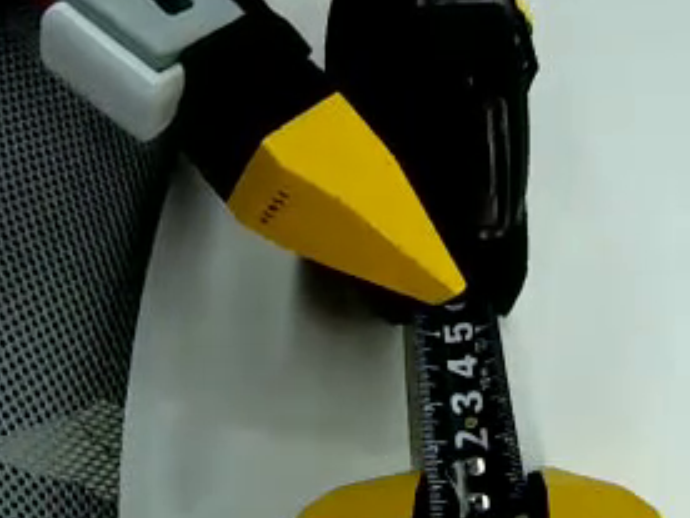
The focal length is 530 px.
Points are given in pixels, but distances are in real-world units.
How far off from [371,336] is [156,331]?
0.078 m

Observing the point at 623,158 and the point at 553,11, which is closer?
the point at 623,158

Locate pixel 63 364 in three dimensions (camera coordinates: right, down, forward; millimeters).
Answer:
(-110, 41, 181)

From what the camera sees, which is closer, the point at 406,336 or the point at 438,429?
the point at 438,429

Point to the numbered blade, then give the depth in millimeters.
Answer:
(468, 404), 119 millimeters

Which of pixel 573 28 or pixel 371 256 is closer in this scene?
pixel 371 256

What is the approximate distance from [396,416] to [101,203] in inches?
5.82

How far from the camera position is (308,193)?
10.1 centimetres

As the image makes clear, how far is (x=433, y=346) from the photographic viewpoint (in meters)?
0.137

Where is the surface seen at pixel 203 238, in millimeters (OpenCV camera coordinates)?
(-53, -7, 193)

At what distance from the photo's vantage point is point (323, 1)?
0.874 feet

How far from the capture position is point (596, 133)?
173mm

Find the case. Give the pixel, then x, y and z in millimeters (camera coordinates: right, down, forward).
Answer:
(453, 111), at (22, -30, 103)

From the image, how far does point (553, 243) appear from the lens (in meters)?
0.157

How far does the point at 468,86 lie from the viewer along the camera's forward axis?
0.099 meters

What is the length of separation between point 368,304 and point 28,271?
131 mm

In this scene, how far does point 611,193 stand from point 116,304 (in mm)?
194

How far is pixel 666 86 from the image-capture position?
17.6cm

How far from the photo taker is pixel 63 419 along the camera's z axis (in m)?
0.173
